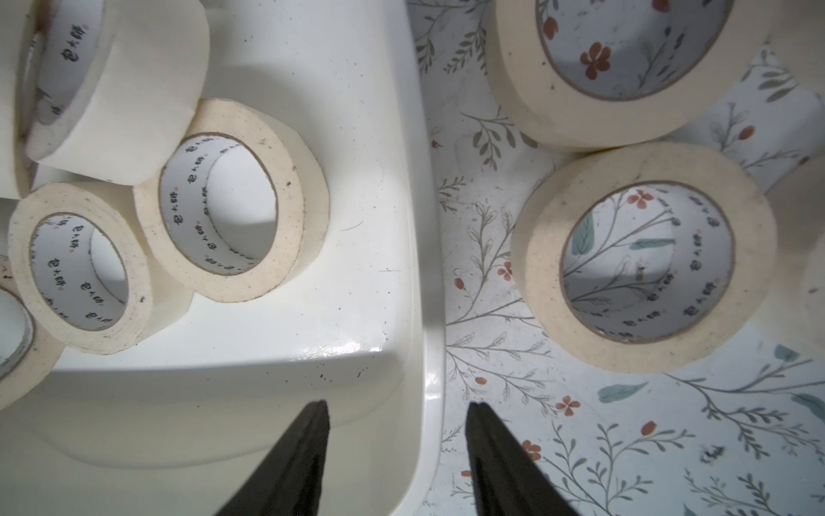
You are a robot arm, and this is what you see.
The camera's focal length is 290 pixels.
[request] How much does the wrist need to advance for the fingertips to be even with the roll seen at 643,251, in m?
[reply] 0.102 meters
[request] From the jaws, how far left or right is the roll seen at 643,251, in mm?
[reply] 151 millimeters to the right
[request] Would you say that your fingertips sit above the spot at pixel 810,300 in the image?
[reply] no
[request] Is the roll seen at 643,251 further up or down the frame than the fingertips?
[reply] up
